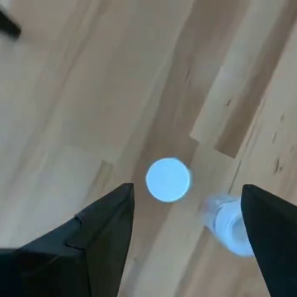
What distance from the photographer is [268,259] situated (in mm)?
81

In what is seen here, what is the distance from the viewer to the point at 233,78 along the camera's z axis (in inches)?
8.85

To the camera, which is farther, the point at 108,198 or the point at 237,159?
the point at 237,159

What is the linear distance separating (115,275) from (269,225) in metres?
0.05

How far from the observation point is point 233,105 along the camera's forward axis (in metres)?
0.22

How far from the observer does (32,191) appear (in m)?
0.22

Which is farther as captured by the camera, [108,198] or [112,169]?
[112,169]

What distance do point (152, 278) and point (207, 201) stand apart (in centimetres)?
7.9

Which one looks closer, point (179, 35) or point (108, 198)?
point (108, 198)

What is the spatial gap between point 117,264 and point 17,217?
169mm

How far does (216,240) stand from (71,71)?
0.19m

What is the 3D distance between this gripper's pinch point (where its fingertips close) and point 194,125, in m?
0.12

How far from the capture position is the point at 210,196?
223 mm

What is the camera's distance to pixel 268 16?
0.741ft

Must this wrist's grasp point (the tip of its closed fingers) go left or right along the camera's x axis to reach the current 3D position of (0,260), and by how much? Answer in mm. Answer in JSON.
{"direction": "left", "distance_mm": 38}

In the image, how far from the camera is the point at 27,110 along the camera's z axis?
0.730 feet

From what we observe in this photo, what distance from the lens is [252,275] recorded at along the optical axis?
223 mm

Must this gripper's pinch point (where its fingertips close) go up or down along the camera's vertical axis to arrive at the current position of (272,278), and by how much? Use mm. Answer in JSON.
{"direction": "down", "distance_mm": 20}

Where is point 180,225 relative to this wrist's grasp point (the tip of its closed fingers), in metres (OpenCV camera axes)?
(0.009, 0.044, 0.115)

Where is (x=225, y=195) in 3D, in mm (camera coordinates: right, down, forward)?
(65, 39, 220)

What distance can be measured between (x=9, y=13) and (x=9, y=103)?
7.4 centimetres

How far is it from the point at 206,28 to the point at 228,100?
64 mm

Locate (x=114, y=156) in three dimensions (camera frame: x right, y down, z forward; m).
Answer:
(-0.028, 0.007, 0.223)

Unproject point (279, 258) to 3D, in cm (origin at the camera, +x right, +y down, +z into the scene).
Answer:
(3.8, 3.2, 7.5)

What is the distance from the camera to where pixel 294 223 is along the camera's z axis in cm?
6.9
